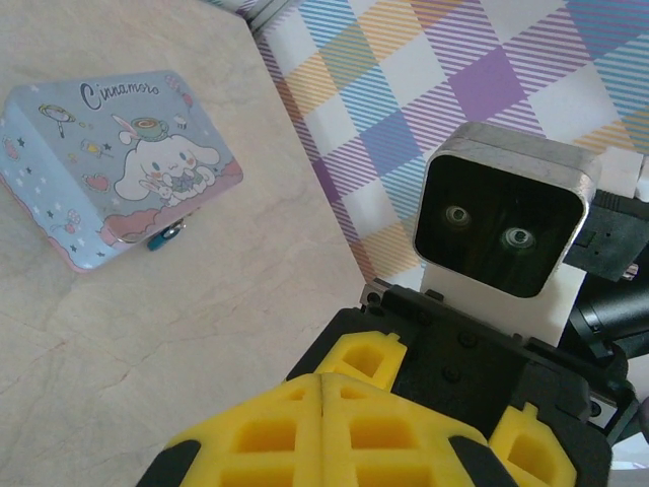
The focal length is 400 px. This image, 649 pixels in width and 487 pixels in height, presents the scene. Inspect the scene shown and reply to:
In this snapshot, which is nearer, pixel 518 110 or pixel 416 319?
pixel 416 319

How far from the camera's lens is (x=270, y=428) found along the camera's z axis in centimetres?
7.1

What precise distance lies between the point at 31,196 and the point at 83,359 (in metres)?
0.130

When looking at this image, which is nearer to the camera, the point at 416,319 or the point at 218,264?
the point at 416,319

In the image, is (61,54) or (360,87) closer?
(61,54)

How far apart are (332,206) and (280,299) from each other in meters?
0.327

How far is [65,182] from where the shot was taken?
0.275 m

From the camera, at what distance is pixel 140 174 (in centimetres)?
31.7

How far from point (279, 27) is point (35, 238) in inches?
24.98

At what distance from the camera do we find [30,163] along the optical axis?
28.2cm

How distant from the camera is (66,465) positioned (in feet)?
0.889

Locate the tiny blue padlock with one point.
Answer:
(165, 235)

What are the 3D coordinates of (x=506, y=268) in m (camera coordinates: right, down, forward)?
(0.059, 0.007, 0.124)

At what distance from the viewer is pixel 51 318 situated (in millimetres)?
297

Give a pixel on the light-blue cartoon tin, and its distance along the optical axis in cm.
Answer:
(112, 172), 29.7 cm

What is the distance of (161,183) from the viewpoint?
1.084 ft

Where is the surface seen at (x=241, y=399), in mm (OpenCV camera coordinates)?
(-78, 157, 404)

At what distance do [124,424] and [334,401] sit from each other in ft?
0.991

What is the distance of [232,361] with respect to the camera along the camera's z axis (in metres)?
0.413
